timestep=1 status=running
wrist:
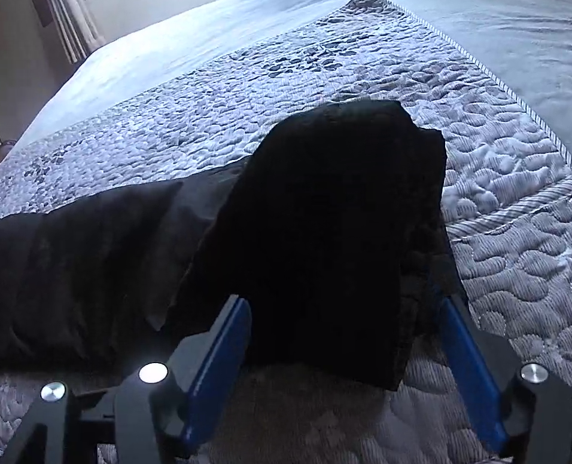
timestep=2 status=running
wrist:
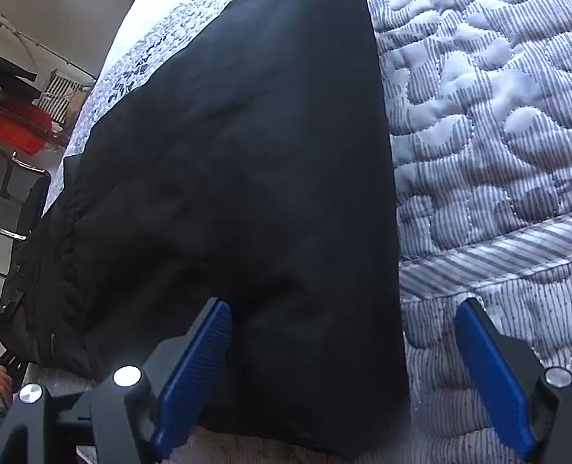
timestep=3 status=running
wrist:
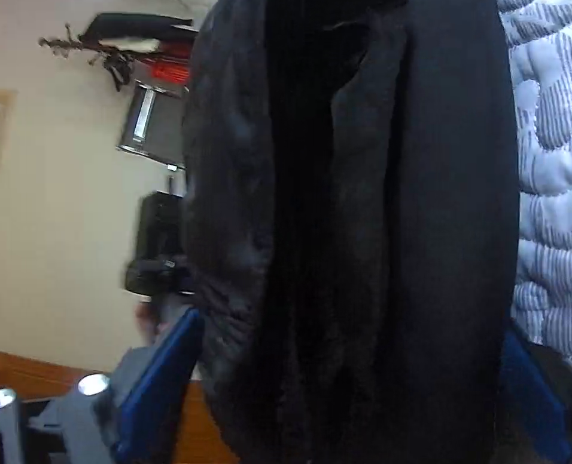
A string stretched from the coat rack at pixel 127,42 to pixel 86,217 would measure 116.5 cm.
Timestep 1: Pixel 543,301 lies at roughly 18.5 cm from the camera.
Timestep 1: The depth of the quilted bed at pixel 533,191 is 23.9 cm.
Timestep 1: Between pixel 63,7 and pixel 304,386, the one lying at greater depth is pixel 63,7.
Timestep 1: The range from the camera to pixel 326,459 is 17.9 cm.
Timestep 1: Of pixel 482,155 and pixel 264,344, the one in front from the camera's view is pixel 264,344.
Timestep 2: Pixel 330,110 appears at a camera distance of 12.1 cm.
